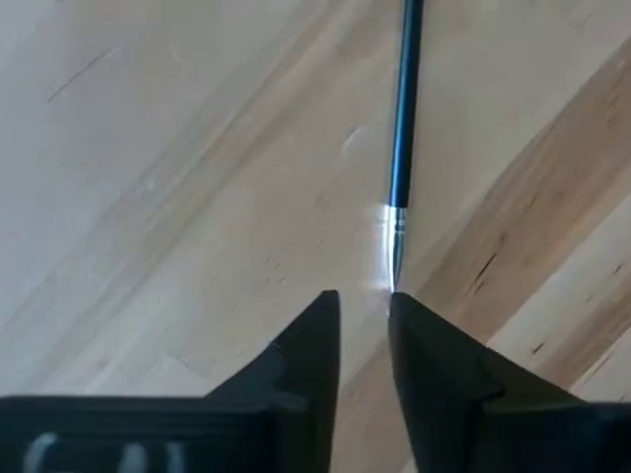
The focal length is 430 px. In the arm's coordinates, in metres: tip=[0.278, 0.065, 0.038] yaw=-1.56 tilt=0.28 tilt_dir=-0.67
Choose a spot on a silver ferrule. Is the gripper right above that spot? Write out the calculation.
Silver ferrule: pixel (396, 229)
Going straight down, the gripper lands at: (345, 284)
Offset right in the picture: about 0.017 m
Offset up in the picture: about 0.018 m
Picture right, in the arm's axes = (cos(yaw), sin(yaw)) = (cos(-1.56), sin(-1.56)) = (0.011, -1.000)
Picture up, in the arm's axes = (-sin(yaw), cos(yaw)) = (1.000, 0.011)
Move = offset right * picture right + offset up * picture up = 0.017 * (0.011, -1.000) + 0.018 * (1.000, 0.011) = (0.018, -0.017) m
Goal = tip + move = (0.278, 0.065) + (0.018, -0.017) = (0.296, 0.048) m
Length of the move = sqrt(0.018^2 + (-0.017)^2) = 0.025 m
Lined up (within 0.02 m)? 0.025 >= 0.02, so no
